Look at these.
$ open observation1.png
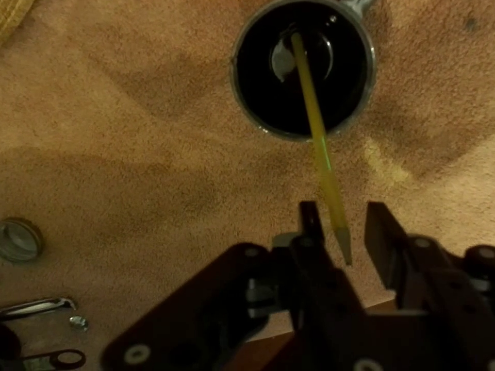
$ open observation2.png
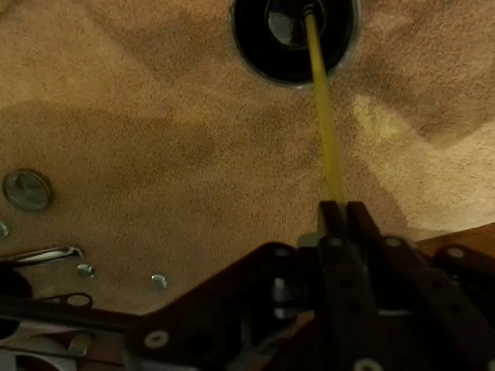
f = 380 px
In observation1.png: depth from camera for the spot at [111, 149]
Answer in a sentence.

The distance from the camera to the spot at [111, 149] comes out to 315 mm.

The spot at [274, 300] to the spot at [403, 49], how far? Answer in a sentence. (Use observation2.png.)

The segment joining the spot at [274, 300] and the spot at [403, 49] has a length of 244 mm.

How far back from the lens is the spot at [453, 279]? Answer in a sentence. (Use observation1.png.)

The spot at [453, 279] lies at roughly 96 mm from the camera.

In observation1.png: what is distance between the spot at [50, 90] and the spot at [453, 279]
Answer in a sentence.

The segment joining the spot at [50, 90] and the spot at [453, 279] has a length of 308 mm.

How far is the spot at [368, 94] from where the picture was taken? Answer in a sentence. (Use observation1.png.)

The spot at [368, 94] is at a depth of 197 mm.

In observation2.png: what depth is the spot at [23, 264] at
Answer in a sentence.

The spot at [23, 264] is at a depth of 422 mm.

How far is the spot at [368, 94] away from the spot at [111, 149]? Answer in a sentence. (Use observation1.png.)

The Euclidean distance from the spot at [368, 94] to the spot at [111, 149] measures 211 mm.

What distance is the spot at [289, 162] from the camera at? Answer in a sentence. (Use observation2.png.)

From the lens, the spot at [289, 162] is about 338 mm away.

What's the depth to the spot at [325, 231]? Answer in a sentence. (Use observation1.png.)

The distance from the camera to the spot at [325, 231] comes out to 322 mm.

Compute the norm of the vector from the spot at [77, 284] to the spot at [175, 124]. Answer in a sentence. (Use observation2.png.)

The distance from the spot at [77, 284] to the spot at [175, 124] is 226 mm.

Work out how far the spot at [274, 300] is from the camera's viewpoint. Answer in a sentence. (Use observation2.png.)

The camera is separated from the spot at [274, 300] by 122 mm.

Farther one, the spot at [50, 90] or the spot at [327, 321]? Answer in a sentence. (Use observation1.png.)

Measured from the camera, the farther of the spot at [50, 90] and the spot at [327, 321] is the spot at [50, 90].

